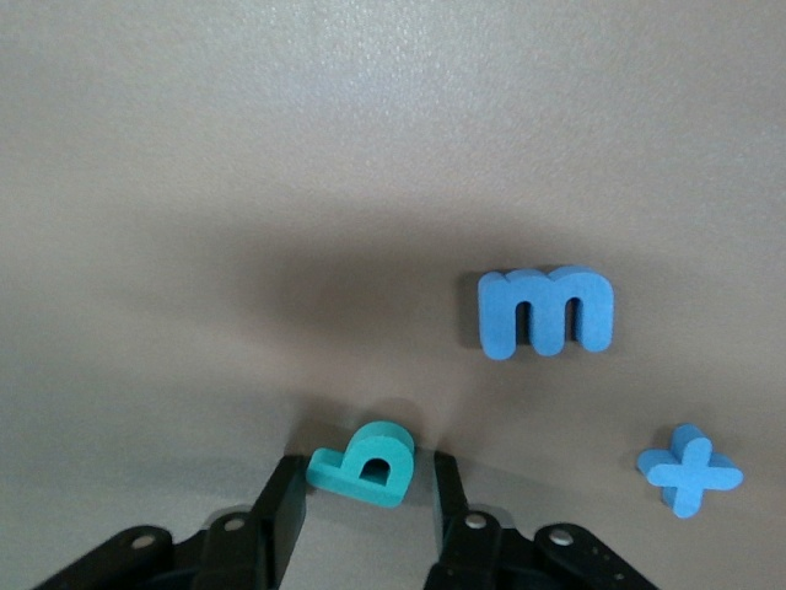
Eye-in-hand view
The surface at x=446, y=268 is 0.000 meters above the tabletop.
